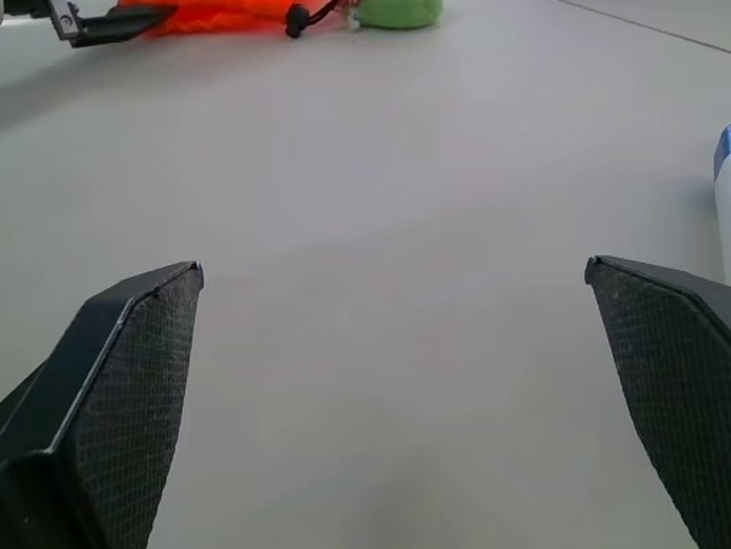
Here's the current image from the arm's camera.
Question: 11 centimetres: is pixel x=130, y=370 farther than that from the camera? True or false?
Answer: False.

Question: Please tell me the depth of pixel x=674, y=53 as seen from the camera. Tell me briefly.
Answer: About 28.3 centimetres.

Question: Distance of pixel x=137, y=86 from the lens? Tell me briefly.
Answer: That's 32.7 centimetres.

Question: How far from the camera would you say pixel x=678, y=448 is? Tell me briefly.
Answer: About 7.6 centimetres.

